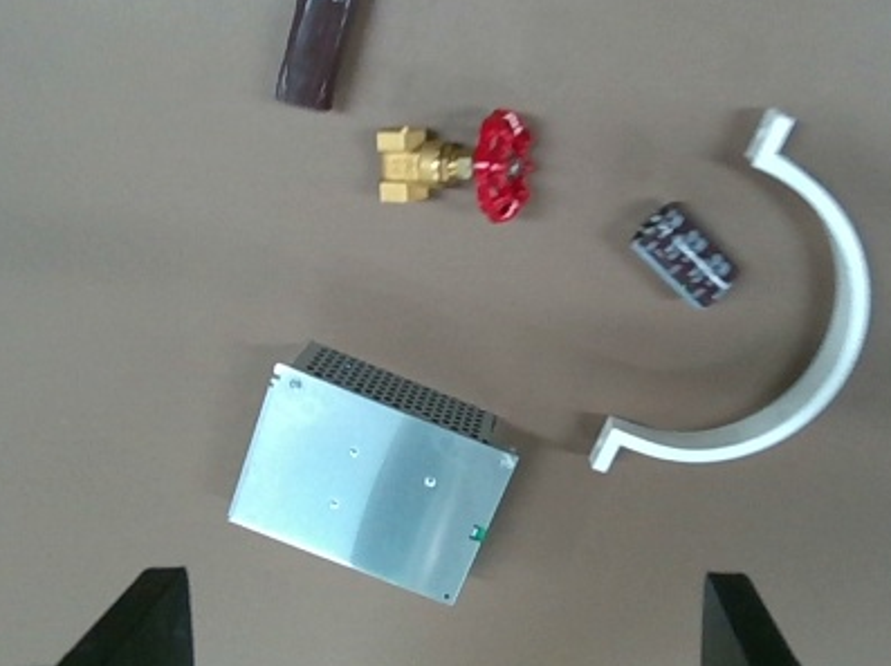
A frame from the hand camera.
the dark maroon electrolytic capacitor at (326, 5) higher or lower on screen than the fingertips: higher
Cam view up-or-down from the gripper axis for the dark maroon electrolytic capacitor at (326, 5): up
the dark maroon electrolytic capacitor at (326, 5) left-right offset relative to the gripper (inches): 2.8 to the left
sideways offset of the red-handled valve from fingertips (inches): 0.5 to the right
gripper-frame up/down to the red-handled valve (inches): 4.3 up
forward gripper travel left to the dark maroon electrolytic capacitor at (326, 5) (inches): 9.9
